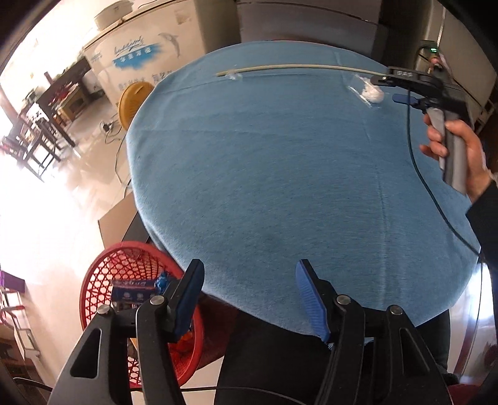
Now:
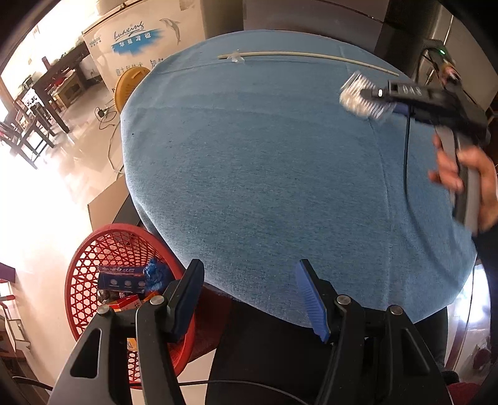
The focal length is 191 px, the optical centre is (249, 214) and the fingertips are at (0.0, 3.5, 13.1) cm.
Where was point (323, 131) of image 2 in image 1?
[318, 147]
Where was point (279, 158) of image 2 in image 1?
[276, 178]
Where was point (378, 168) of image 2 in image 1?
[373, 180]
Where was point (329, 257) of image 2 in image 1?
[324, 271]
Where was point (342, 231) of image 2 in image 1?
[337, 245]
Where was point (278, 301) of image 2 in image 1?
[278, 310]
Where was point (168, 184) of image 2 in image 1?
[174, 207]
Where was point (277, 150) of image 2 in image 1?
[273, 169]
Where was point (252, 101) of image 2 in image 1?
[248, 120]
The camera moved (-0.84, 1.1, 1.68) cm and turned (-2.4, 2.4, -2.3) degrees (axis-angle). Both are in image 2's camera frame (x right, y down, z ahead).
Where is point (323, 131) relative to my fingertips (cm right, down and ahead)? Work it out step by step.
Same point in image 1: (318, 147)
Lens distortion: too large to triangulate
Depth ≈ 21.5 cm
Right of the camera ≈ 9.6 cm
Down from the camera ≈ -10.6 cm
Offset = (right, down, depth) - fingertips = (9.6, -10.6, 21.5) - (0.0, 3.5, 13.1) = (9.6, -14.1, 8.4) cm
Would the fingertips close on that exact spot? no
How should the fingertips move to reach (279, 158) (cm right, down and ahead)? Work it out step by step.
Same point in image 1: (276, 178)
Lens distortion: too large to triangulate
Depth ≈ 19.7 cm
Right of the camera ≈ 3.3 cm
Down from the camera ≈ -6.0 cm
Offset = (right, down, depth) - fingertips = (3.3, -6.0, 19.7) - (0.0, 3.5, 13.1) = (3.3, -9.5, 6.6) cm
Would the fingertips close on that exact spot? no
